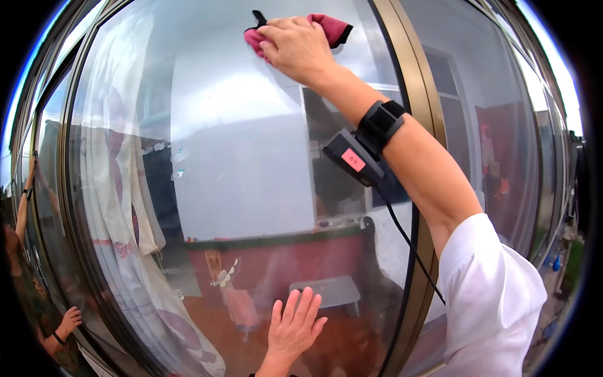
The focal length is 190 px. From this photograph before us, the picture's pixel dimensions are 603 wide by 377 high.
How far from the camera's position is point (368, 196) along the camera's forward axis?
166.6 cm

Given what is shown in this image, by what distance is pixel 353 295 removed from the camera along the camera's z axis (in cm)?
132.8

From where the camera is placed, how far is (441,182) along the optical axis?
0.483ft

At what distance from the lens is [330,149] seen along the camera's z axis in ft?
0.63

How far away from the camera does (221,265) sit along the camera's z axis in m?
1.60

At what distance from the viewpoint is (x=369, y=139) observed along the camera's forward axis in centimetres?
19.0

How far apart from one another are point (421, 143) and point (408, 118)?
32mm

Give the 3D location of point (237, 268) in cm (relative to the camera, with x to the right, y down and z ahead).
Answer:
(-9.2, 12.3, 27.8)

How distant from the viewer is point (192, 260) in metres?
1.89

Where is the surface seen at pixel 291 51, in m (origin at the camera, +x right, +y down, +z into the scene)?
(-0.005, -0.165, 0.188)

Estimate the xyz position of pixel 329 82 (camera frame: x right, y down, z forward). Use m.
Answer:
(0.036, -0.116, 0.183)

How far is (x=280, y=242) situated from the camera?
1420 mm

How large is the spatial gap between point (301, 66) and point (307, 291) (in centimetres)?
31.4

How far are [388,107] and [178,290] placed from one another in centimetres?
43.3

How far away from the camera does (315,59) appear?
189 millimetres
